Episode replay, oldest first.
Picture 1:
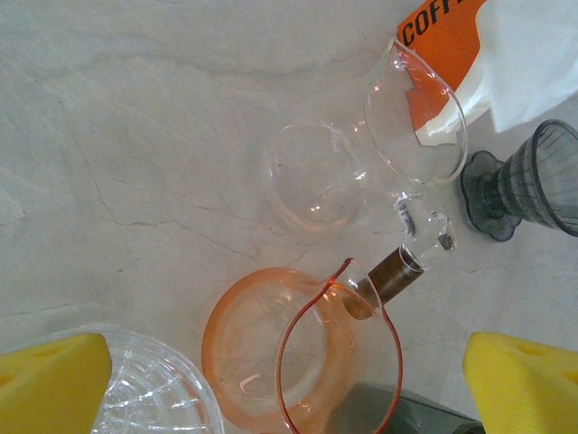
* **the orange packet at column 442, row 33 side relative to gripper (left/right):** Right
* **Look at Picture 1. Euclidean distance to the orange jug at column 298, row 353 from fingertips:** 6.7 in
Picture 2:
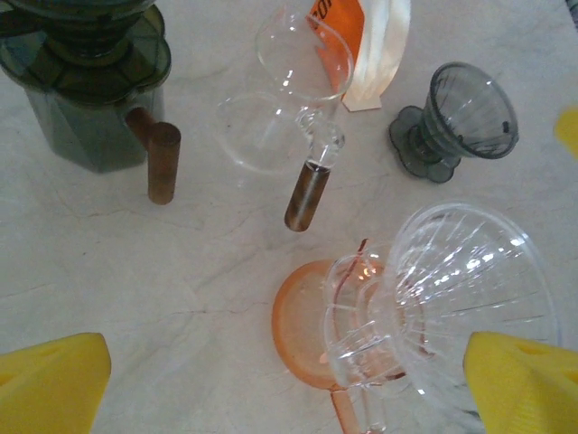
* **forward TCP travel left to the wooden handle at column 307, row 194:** 6.9 in
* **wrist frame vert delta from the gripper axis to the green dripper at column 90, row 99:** Up 1.8 in
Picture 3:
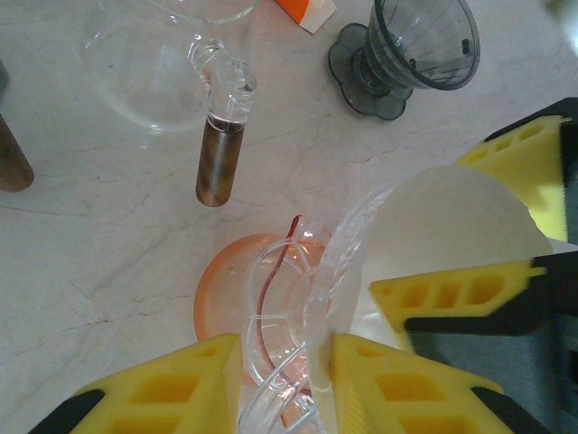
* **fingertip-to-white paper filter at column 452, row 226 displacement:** Right 2.4 in, up 0.5 in, forward 1.9 in
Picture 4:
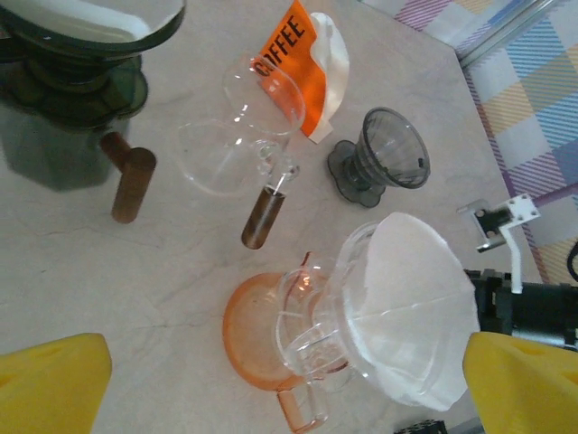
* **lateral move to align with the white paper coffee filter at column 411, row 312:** Right 2.5 in
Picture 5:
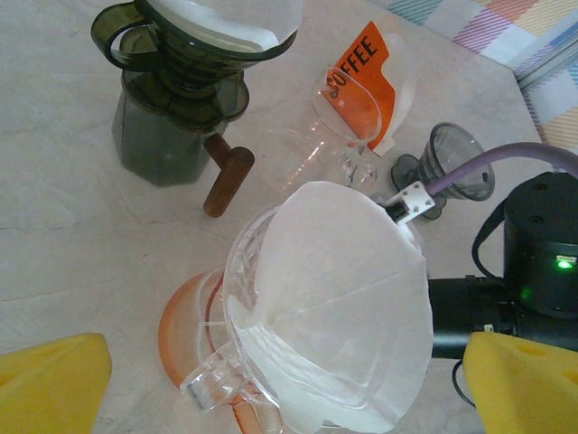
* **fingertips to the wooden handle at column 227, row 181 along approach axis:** 7.6 in
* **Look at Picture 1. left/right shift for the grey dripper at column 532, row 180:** Right 8.0 in
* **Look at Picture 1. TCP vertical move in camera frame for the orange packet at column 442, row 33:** Up
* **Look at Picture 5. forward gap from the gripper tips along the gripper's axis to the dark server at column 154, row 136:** 7.7 in
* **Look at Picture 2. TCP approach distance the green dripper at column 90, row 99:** 5.6 in
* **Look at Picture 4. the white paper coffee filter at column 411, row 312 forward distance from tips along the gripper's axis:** 2.8 in
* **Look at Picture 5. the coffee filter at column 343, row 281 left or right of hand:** Right
